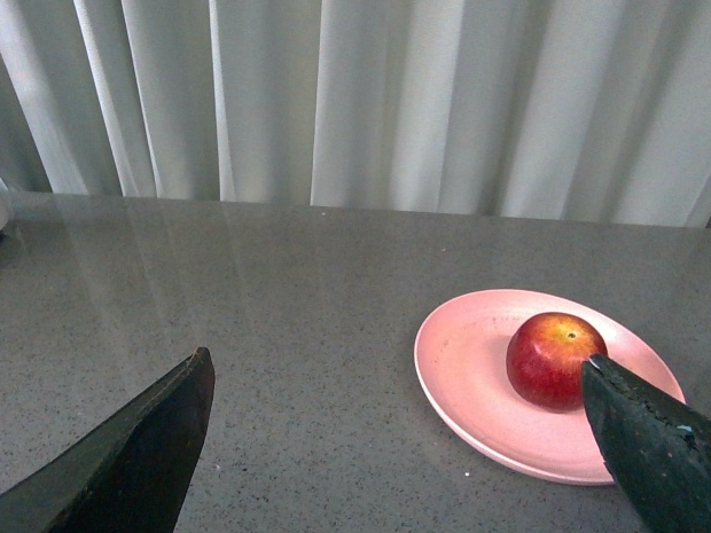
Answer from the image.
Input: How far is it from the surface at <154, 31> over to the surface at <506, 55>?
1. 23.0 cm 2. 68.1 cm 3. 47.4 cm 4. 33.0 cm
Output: 3.
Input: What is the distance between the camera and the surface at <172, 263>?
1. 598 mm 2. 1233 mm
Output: 1.
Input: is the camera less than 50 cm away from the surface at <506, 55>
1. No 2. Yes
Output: 1.
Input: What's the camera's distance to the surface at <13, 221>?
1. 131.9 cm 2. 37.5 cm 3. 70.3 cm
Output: 3.
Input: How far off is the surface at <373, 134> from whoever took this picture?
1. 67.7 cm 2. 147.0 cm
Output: 1.
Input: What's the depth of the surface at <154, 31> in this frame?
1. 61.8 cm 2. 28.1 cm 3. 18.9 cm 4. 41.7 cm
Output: 1.
